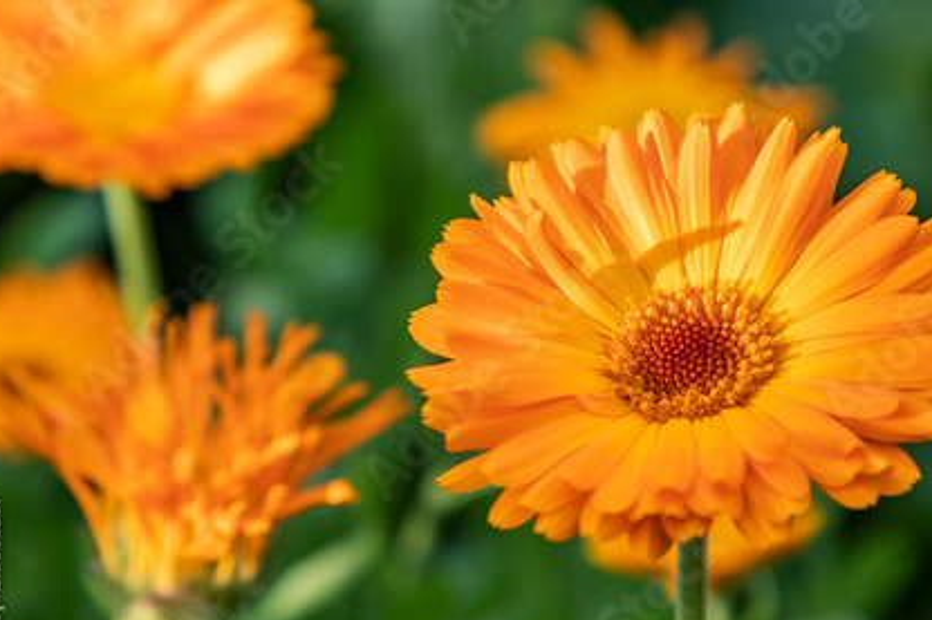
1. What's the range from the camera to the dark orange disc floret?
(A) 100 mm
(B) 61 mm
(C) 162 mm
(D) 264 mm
D
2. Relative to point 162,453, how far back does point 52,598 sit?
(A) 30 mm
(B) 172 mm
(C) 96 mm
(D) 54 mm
C
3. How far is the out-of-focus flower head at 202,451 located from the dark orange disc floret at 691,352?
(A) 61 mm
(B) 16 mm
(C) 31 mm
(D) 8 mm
A
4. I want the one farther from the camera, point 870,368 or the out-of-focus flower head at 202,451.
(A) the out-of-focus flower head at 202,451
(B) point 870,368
A
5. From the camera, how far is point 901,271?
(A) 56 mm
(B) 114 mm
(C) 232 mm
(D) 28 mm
C
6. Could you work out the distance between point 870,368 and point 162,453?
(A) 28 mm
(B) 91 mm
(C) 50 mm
B
